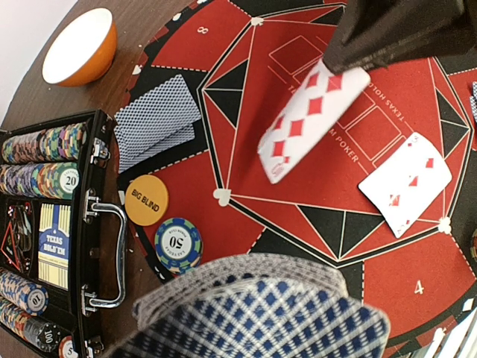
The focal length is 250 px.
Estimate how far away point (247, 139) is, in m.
0.221
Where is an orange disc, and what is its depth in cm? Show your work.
Location: (147, 200)
Edges: (146, 174), (146, 226)
Apparent size = 226 - 174 = 52 px
Physical size ≈ 4.9 cm
Depth = focal length * physical size / apparent size = 250 * 4.9 / 52 = 23.6 cm
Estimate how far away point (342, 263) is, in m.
0.189
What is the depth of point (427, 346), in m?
0.160
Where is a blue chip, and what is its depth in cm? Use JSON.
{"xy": [179, 245], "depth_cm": 18.9}
